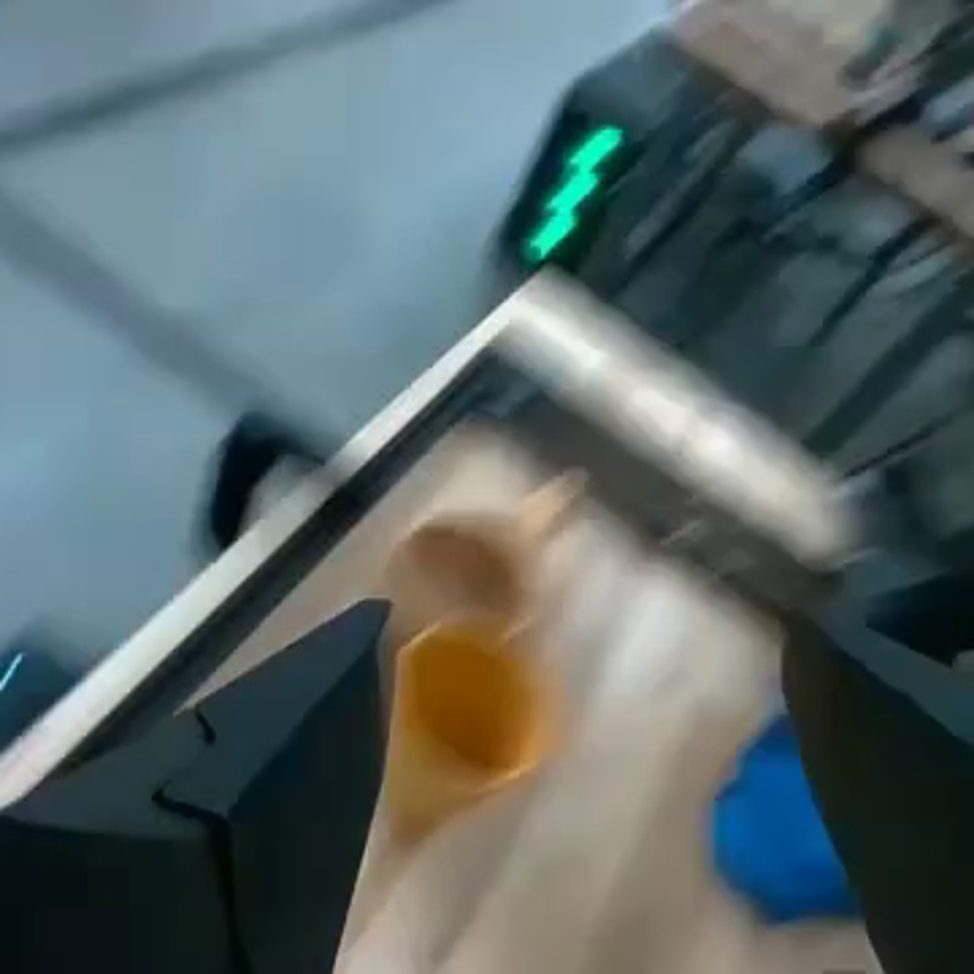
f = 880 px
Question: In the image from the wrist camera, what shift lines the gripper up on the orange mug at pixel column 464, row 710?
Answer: Jog 4.0 centimetres left and 18.2 centimetres down.

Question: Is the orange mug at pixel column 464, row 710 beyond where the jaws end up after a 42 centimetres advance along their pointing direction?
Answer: Nope

